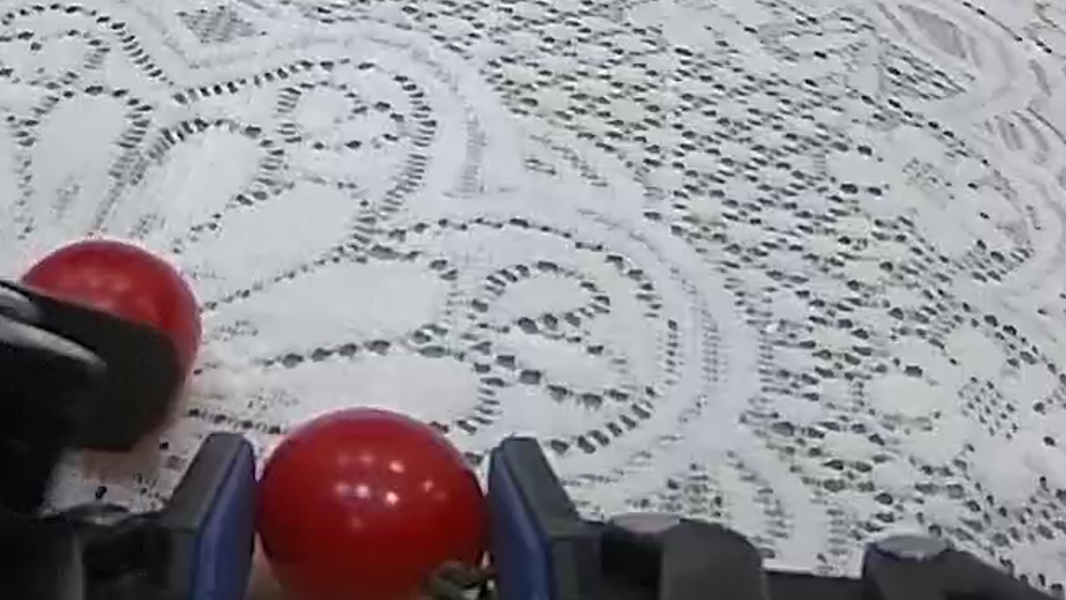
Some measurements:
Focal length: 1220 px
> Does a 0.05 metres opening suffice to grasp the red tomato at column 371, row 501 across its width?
Yes.
